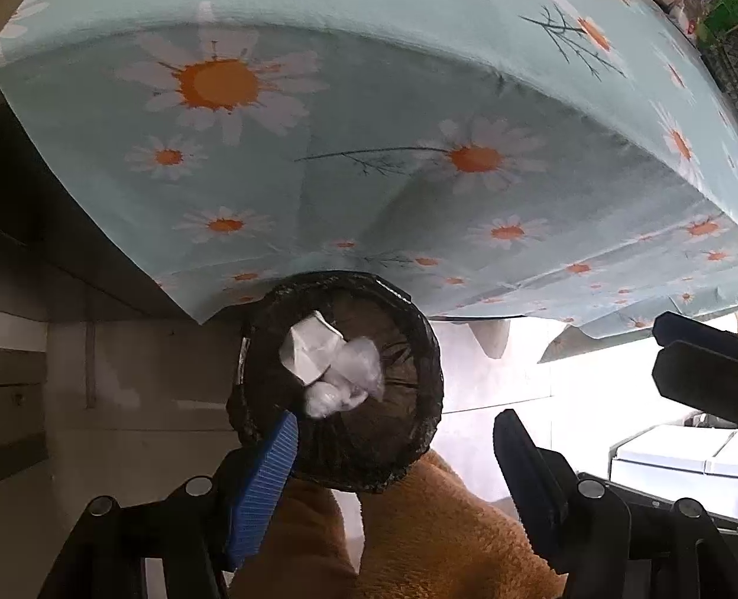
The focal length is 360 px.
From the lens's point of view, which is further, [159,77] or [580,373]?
[580,373]

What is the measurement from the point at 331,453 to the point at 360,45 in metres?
0.411

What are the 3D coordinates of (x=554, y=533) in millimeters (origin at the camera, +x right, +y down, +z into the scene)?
(40, 51, 60)

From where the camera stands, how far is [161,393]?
2.502 feet

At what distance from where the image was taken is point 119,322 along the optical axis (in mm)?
755

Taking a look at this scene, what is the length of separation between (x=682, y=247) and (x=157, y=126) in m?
0.359

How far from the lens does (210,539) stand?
0.060 metres

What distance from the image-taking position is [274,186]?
0.169 m

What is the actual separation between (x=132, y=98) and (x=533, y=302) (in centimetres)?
49.9

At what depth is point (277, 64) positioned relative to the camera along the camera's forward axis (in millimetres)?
87

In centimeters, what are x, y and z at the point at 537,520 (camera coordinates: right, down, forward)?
(4.0, 5.4, 7.0)

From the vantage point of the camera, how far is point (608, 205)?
0.172 metres

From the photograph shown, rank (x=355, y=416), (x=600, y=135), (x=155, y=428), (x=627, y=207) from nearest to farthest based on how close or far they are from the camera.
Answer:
(x=600, y=135), (x=627, y=207), (x=355, y=416), (x=155, y=428)

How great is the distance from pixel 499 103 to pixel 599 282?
336mm

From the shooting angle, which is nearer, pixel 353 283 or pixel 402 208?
pixel 402 208

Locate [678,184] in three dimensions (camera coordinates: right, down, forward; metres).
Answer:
(0.158, -0.065, 0.132)

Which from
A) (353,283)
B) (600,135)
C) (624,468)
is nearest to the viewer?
(600,135)

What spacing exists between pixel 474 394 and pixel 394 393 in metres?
0.659

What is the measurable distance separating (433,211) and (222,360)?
2.487 feet

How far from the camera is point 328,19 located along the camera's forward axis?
73mm

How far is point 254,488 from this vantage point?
80mm

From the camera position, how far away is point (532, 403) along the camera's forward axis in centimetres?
109.5

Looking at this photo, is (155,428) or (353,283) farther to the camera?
(155,428)
